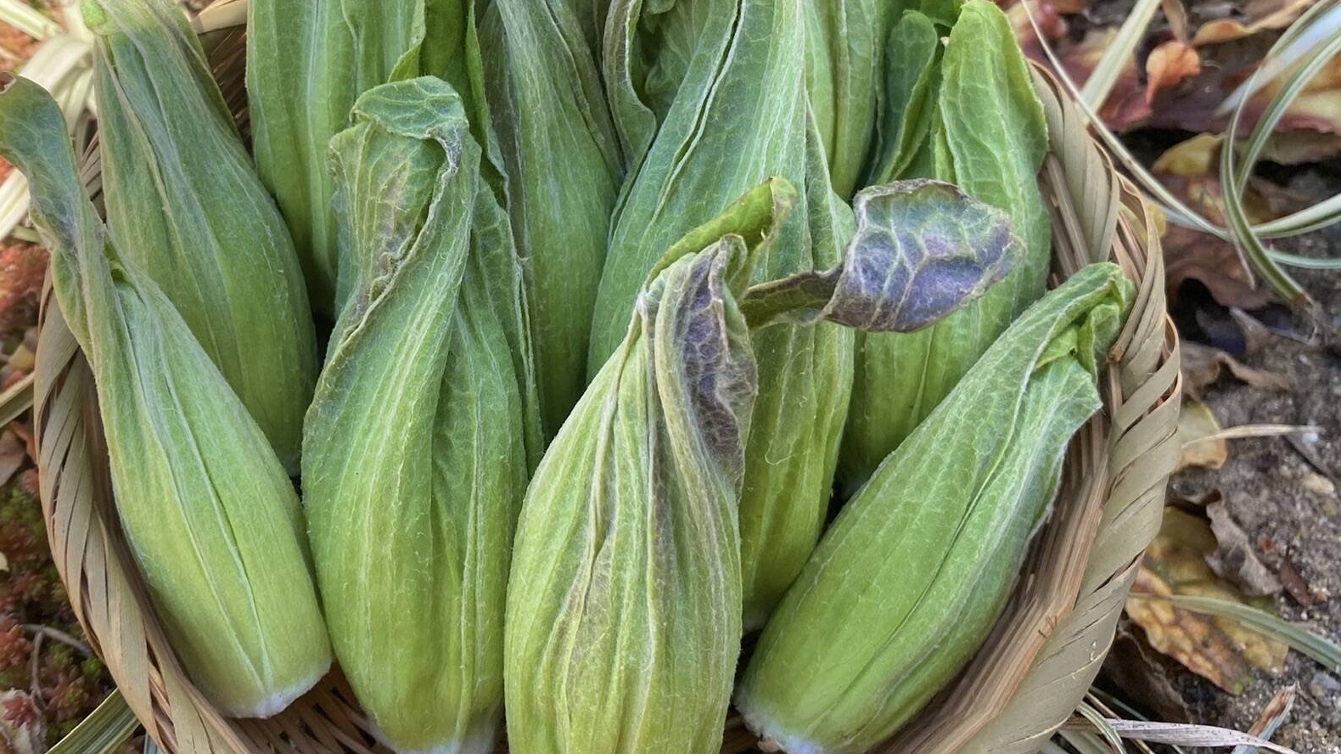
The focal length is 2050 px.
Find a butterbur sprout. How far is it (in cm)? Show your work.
Position in the image: (176, 447)
Opposite edges: (14, 81), (285, 705)
Apparent span = sqrt((285 - 14)^2 + (705 - 81)^2) = 680 px
True span ≈ 13.4 cm
Distance = focal length * true span / apparent span = 2050 * 13.4 / 680 = 40.4 cm
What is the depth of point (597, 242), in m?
0.439
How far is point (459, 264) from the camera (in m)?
0.398
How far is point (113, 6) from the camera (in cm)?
42.7
